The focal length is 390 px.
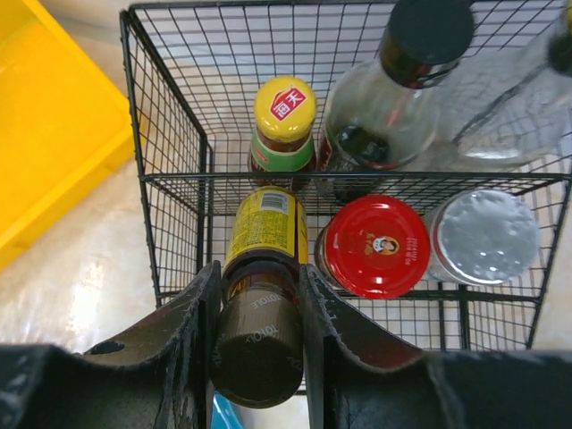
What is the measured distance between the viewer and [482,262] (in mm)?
228

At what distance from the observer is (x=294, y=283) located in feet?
0.50

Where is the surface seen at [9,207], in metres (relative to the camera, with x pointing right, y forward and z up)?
(-0.311, 0.420, 0.008)

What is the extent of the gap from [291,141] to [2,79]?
1.403 ft

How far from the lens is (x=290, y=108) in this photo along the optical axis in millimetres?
199

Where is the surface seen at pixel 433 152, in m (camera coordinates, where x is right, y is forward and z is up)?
(0.084, 0.222, 0.035)

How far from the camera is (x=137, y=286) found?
1.346ft

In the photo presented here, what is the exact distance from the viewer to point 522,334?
1.319ft

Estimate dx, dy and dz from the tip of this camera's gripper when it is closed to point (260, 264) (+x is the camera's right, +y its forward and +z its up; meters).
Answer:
(0.000, -0.006, 0.003)

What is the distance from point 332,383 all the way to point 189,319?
0.06 metres

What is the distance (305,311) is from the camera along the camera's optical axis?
0.341 feet

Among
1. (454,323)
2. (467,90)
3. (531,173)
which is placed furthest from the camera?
(454,323)

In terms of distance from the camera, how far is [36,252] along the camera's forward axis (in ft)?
1.36

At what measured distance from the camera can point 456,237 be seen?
0.23 meters

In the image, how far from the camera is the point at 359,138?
0.713 ft

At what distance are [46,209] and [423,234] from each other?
33.8 cm

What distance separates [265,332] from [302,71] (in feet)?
1.24

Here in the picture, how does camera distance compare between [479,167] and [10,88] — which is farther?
[10,88]

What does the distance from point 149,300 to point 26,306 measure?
0.14m

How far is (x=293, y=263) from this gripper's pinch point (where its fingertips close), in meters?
0.02

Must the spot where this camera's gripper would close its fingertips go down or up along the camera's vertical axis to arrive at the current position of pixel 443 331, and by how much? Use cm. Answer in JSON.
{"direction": "down", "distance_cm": 9.8}

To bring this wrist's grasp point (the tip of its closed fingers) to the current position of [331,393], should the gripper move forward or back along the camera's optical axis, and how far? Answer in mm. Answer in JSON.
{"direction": "back", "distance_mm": 117}

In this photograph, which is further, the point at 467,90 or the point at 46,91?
the point at 46,91

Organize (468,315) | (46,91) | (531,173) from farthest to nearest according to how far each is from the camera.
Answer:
(46,91), (468,315), (531,173)

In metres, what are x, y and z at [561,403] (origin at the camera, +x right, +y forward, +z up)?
(0.023, 0.033, -0.016)

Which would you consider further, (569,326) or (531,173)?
(569,326)

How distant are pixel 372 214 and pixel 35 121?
0.41 metres
